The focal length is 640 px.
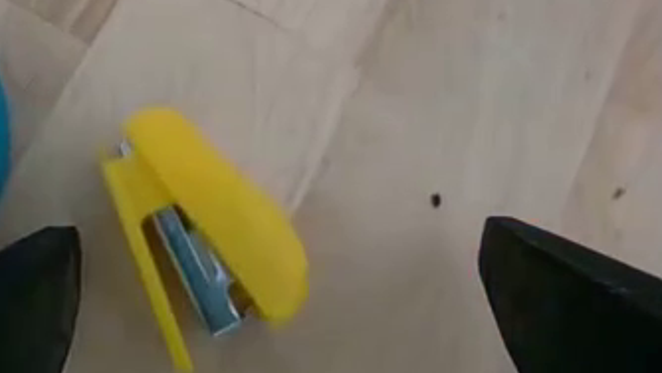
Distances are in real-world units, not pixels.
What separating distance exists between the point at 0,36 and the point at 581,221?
0.114 meters

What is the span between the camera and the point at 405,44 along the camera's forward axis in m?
0.126

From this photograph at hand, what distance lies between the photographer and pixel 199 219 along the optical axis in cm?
9.4

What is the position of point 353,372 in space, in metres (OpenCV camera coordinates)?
(0.003, 0.032, 0.116)

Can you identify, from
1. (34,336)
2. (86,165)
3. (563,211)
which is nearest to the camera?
(34,336)

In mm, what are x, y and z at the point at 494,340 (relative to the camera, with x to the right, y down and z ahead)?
(28, 27, 125)

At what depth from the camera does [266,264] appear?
3.86 inches

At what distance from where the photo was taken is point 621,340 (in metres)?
0.082

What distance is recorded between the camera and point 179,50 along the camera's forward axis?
0.370 ft

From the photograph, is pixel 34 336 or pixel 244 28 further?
pixel 244 28

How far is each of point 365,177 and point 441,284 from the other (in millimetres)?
23

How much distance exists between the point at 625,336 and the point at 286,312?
44 millimetres

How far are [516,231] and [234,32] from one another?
59mm

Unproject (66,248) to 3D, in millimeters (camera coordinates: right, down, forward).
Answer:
(-40, 10, 92)

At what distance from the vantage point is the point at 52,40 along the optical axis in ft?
0.348

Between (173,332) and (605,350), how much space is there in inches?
2.28

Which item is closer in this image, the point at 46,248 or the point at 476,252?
the point at 46,248

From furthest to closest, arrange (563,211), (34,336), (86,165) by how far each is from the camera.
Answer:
1. (563,211)
2. (86,165)
3. (34,336)

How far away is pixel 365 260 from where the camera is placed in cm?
11.9

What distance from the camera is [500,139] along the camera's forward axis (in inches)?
5.12

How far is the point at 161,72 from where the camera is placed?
111 millimetres

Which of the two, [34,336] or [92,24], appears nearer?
[34,336]
